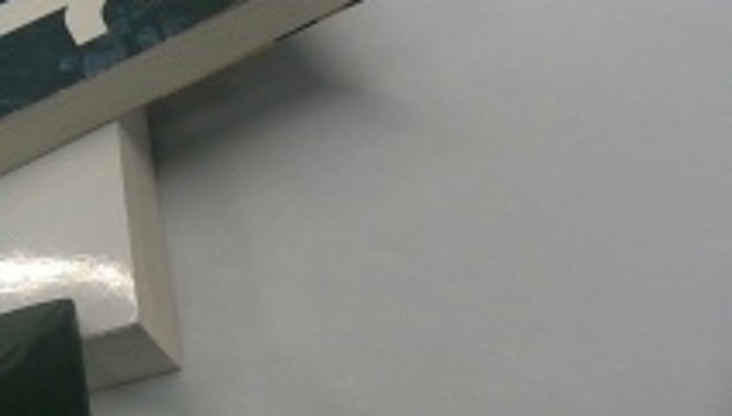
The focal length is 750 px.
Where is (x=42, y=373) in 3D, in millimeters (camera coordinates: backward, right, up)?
(-72, -31, -16)

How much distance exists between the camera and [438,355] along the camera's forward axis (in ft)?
0.34

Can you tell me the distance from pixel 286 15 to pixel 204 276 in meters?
0.04

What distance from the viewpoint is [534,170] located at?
12.0 cm

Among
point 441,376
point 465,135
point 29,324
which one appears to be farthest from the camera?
point 465,135

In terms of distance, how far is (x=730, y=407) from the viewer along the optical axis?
97mm

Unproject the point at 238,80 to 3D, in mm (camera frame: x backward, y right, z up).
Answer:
(-134, -22, 22)

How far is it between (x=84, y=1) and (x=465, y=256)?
0.213 feet

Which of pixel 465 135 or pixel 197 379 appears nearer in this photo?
pixel 197 379

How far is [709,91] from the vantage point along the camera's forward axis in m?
0.13

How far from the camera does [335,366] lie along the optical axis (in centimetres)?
10.3

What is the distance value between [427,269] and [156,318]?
0.129 feet

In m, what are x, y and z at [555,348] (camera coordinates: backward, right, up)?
(-0.103, 0.027, -0.020)

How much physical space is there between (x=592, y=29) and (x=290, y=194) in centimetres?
6.2

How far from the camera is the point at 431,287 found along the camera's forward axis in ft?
0.36

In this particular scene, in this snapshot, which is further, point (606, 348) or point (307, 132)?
point (307, 132)

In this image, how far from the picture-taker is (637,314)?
4.13 inches

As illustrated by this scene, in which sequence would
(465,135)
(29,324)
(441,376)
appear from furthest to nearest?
(465,135)
(441,376)
(29,324)

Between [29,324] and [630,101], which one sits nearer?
[29,324]

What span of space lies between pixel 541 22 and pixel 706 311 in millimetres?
60

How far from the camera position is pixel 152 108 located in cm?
13.2

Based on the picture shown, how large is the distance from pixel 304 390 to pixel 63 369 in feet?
0.12

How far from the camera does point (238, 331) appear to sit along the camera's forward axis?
10.7 cm
